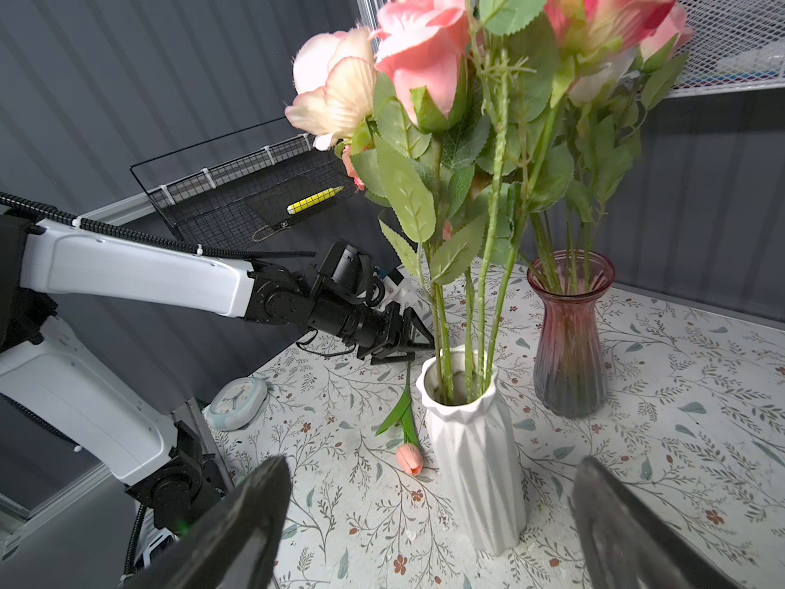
Is the sign of range_to(the pink rose at pixel (424,27)) minus range_to(the white ribbed vase) positive or negative?

Negative.

If a level laser beam moves upward across the image from its bottom, which of the pink rose at pixel (424,27) or the white ribbed vase does it cross first?

The white ribbed vase.

To get the pink rose at pixel (424,27) sharp after focusing on the white ribbed vase, would the focus have to move closer in?

Yes.

